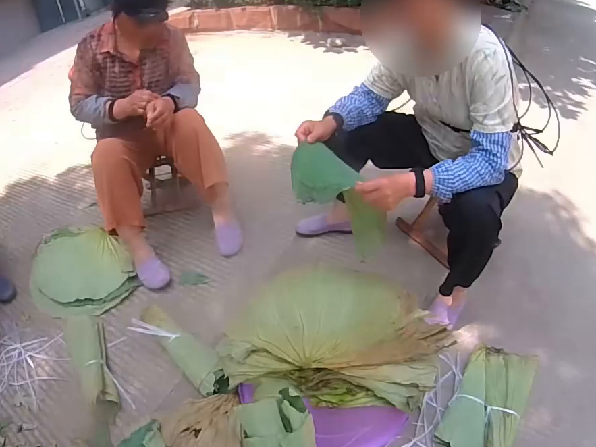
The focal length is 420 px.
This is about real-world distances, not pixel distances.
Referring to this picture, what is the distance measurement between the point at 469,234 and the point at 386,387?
1.352 feet

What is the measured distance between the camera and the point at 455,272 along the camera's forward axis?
101.2 centimetres

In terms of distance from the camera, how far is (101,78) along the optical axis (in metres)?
1.31

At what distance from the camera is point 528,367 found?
100.4cm

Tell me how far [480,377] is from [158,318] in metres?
0.97

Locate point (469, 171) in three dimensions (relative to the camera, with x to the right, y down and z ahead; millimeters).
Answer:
(393, -128, 891)

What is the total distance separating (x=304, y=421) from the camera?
44.4 cm

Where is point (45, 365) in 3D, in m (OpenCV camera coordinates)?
(-0.822, 0.446, 1.112)

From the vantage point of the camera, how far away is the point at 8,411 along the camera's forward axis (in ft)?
3.21

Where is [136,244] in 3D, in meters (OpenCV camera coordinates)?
(-0.546, 0.061, 1.333)

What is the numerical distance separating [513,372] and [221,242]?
1073 millimetres

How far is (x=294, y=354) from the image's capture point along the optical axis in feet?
2.61

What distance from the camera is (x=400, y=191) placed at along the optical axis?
86.6cm

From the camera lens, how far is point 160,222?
65.03 inches

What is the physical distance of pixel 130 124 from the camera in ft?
4.74
